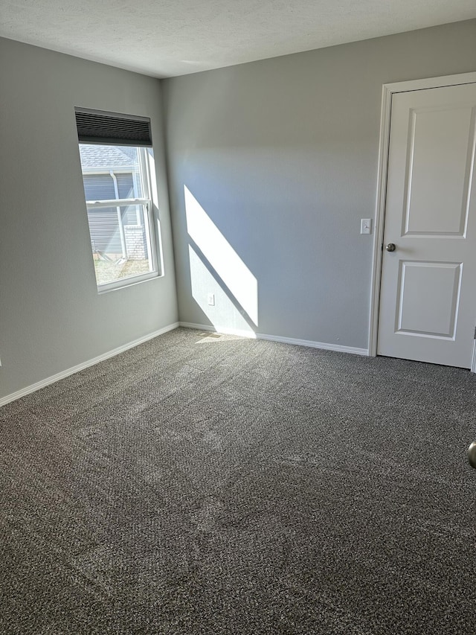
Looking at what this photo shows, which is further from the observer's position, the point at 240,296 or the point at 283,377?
the point at 240,296

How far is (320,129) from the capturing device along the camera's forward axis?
3.59 meters

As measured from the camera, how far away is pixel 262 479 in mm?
2295

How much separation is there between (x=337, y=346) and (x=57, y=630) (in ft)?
9.86

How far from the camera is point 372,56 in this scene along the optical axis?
10.7ft

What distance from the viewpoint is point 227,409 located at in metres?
3.03

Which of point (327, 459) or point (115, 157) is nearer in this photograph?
point (327, 459)

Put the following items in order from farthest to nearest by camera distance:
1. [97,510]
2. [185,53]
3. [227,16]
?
[185,53]
[227,16]
[97,510]

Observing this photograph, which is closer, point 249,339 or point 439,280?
point 439,280

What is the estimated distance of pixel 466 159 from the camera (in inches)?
124

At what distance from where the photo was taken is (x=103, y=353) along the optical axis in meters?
3.99

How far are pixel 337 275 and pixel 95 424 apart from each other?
7.49 feet

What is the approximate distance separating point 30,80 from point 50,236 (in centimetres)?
108

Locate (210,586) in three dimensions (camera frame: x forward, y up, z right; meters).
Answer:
(1.69, -1.03, -0.11)

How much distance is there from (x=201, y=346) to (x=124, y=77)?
8.12ft

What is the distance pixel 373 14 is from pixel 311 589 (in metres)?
3.15

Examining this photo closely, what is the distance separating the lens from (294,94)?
3.63 metres

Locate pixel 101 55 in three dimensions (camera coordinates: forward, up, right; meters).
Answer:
(3.39, 2.01, -1.05)

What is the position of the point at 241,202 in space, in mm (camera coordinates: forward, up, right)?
(4109, 1072, 31)

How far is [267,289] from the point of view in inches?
165

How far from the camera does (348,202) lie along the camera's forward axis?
3619 millimetres

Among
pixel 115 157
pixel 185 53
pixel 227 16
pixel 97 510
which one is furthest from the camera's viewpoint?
pixel 115 157

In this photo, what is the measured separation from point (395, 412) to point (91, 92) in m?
3.36
